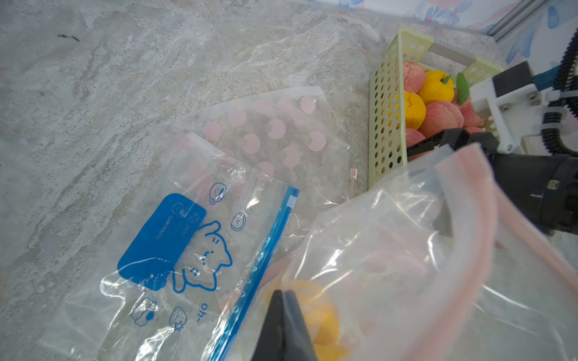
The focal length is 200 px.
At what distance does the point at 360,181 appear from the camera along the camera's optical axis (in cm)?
30.3

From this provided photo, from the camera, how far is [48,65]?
245 mm

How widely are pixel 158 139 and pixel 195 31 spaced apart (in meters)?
0.178

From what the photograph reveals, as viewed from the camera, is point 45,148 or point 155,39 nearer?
point 45,148

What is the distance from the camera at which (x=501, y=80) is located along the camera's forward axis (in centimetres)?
20.4

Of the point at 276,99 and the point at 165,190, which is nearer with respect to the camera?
the point at 165,190

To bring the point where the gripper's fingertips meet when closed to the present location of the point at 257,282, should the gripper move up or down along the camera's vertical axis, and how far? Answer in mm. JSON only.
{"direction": "down", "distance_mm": 55}

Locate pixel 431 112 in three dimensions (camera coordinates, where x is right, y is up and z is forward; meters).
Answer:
(0.226, 0.103, 0.312)

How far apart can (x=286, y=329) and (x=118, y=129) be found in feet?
0.939

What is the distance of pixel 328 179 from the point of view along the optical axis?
11.43 inches

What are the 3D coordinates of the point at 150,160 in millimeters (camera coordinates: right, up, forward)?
(-160, 25, 242)

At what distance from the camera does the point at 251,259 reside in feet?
0.777

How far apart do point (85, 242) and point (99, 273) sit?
33 mm

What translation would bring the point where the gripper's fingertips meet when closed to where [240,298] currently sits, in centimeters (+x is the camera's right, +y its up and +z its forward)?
(-4.8, -6.9, 12.8)

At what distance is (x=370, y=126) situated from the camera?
0.334 metres

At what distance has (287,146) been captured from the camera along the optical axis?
288mm

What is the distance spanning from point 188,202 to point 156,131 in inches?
3.87

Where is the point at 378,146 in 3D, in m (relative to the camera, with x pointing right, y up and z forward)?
(0.135, 0.050, 0.293)

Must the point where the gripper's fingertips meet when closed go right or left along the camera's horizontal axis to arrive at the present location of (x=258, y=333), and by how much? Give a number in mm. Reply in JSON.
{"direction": "left", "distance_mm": 29}

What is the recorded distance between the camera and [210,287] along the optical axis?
0.722 feet

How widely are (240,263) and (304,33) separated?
37.4 centimetres

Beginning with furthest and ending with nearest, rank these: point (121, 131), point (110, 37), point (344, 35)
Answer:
point (344, 35)
point (110, 37)
point (121, 131)

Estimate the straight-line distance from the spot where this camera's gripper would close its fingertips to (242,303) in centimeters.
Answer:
15.3

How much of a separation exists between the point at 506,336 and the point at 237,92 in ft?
1.681

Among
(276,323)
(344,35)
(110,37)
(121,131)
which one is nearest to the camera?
(276,323)

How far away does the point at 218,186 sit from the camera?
250mm
